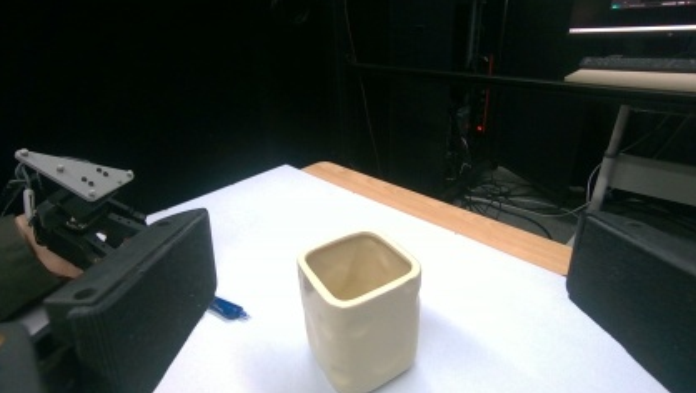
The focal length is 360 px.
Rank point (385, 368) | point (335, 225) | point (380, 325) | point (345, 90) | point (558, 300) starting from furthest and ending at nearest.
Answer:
point (345, 90) → point (335, 225) → point (558, 300) → point (385, 368) → point (380, 325)

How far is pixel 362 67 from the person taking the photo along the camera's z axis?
144.5cm

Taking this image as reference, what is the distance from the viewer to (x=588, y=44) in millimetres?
1496

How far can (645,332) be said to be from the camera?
0.234 ft

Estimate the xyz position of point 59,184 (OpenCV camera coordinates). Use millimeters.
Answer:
(-275, -12, 344)

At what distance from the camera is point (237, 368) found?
0.325m

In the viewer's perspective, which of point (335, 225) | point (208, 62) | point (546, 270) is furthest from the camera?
point (208, 62)

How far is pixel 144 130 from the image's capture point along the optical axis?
1154 millimetres

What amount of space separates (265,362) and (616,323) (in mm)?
312

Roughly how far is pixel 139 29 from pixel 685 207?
2291mm

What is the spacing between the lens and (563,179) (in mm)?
1652

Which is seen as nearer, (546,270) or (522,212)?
(546,270)

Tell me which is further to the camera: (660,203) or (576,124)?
(660,203)

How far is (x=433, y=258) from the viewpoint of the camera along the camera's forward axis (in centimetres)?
45.8

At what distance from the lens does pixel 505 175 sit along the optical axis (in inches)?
85.78

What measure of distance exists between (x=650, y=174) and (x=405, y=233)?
4.561ft

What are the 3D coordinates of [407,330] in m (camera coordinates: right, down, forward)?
(0.046, 0.105, 0.283)

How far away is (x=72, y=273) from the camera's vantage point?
38.1 centimetres

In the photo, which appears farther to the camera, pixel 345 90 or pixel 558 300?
pixel 345 90

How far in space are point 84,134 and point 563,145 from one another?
5.999 feet

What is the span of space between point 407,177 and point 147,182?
3.537 feet

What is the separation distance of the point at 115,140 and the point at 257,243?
2.867ft

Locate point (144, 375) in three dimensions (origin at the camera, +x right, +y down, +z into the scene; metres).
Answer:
(-0.038, 0.033, 0.066)
